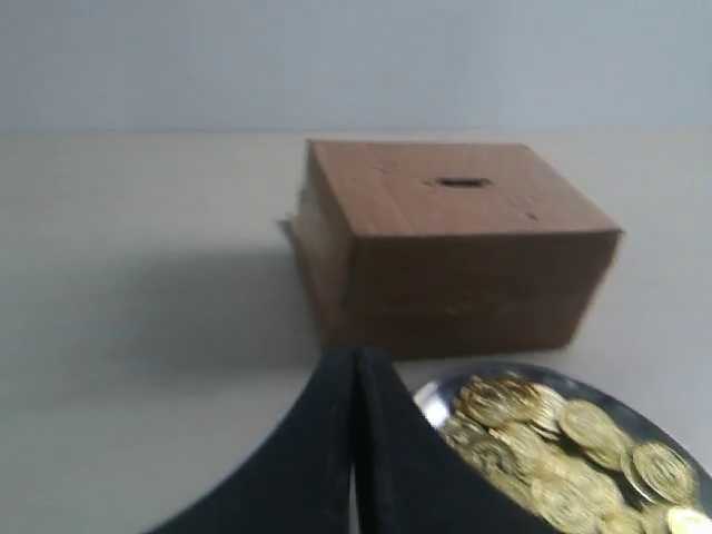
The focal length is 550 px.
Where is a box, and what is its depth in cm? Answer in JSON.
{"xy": [438, 249], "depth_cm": 33.5}
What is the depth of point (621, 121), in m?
0.86
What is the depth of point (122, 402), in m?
0.33
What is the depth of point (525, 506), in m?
0.30
